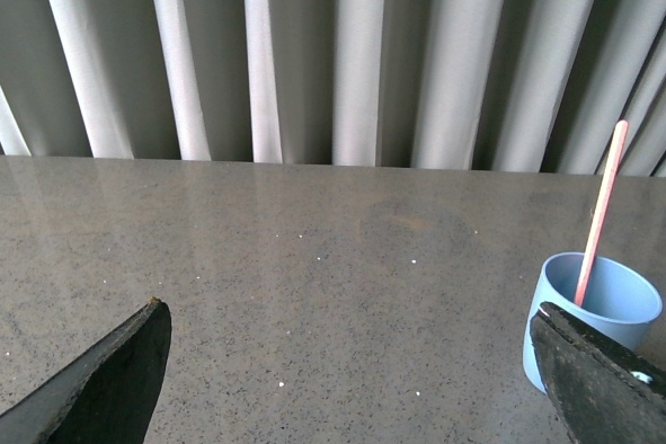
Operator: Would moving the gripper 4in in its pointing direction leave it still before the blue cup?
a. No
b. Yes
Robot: b
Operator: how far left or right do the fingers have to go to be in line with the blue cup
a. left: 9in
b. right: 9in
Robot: b
